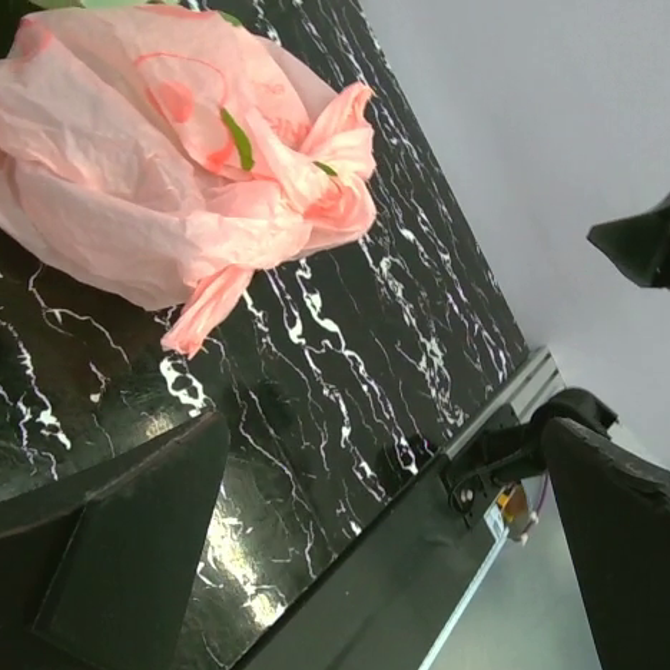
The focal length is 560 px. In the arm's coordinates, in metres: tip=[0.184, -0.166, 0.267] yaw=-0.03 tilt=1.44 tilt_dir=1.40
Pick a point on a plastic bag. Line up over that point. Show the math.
Plastic bag: at (158, 151)
Spot straight below the gripper: (38, 537)
Error right in the image ≈ -0.030 m (measured in the arm's xy plane; from this camera angle, the point appears right of the landing spot)
Error up in the image ≈ 0.197 m
Image right, in the arm's axes = (cos(yaw), sin(yaw)) = (cos(-0.03), sin(-0.03)) = (1.000, -0.030)
Image up, in the arm's axes = (-sin(yaw), cos(yaw)) = (0.030, 1.000)
Move = error right · image right + error up · image up = -0.030 · (1.000, -0.030) + 0.197 · (0.030, 1.000) = (-0.024, 0.198) m
New position = tip + move = (0.184, -0.166) + (-0.024, 0.198) = (0.160, 0.032) m
Distance to move = √((-0.024)² + 0.198²) = 0.199 m
Lined up before the move (within 0.02 m)? 0.199 ≥ 0.02, so no
